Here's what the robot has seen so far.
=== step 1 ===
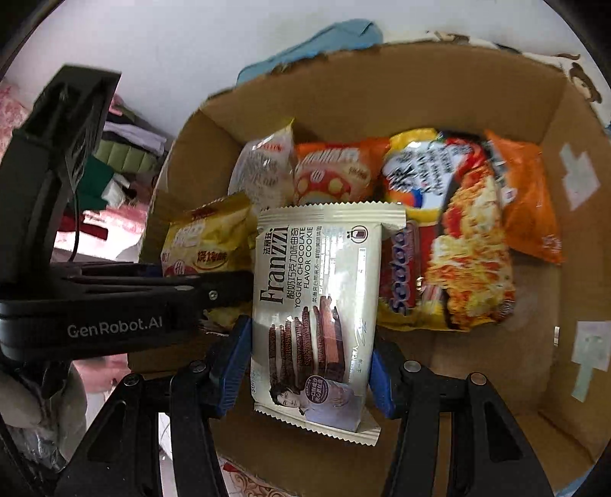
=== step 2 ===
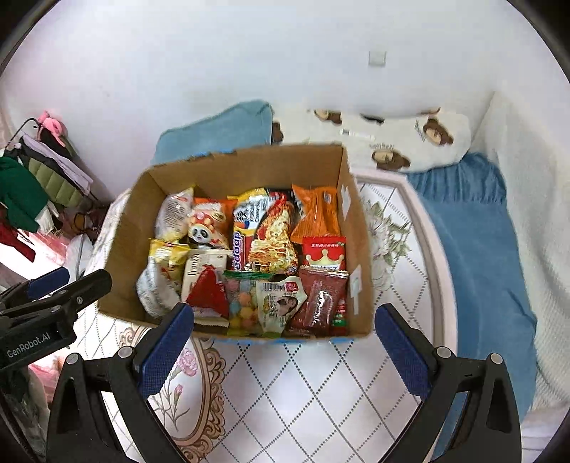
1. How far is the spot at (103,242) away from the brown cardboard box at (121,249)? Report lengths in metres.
0.205 m
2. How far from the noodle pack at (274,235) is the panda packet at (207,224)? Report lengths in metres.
0.103 m
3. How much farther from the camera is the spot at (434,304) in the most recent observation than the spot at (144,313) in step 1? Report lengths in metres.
0.170 m
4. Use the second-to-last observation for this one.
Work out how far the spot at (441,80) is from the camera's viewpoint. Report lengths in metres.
0.102 m
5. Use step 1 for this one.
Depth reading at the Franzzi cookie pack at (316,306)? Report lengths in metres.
0.097 m
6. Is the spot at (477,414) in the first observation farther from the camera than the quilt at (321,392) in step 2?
No
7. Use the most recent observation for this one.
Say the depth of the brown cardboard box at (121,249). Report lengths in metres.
0.272 m
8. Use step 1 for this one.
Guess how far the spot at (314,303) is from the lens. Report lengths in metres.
0.098 m
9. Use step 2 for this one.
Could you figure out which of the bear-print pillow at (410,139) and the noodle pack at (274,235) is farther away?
The bear-print pillow
